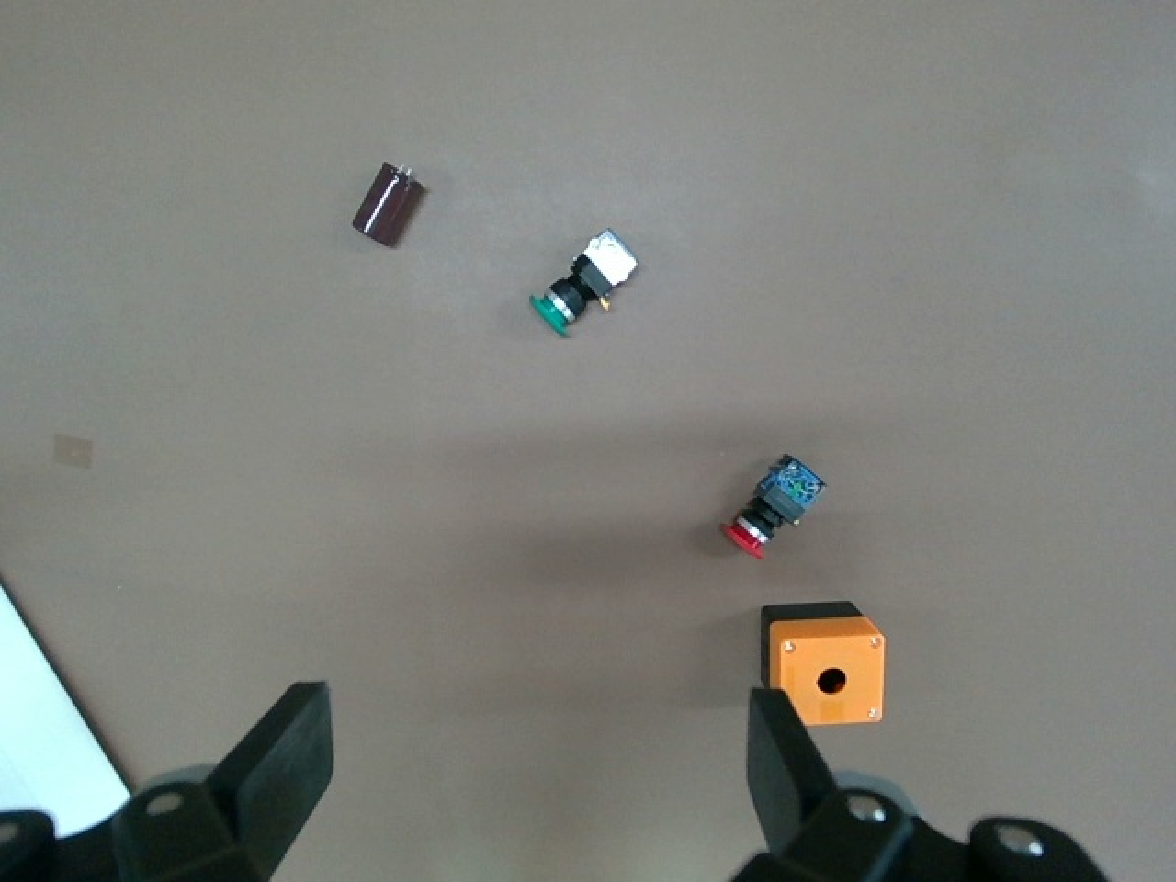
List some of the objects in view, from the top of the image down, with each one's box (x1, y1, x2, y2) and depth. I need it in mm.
dark brown cylindrical capacitor: [353, 164, 424, 248]; 497 mm
white panel: [0, 588, 129, 836]; 548 mm
orange box: [761, 601, 886, 726]; 519 mm

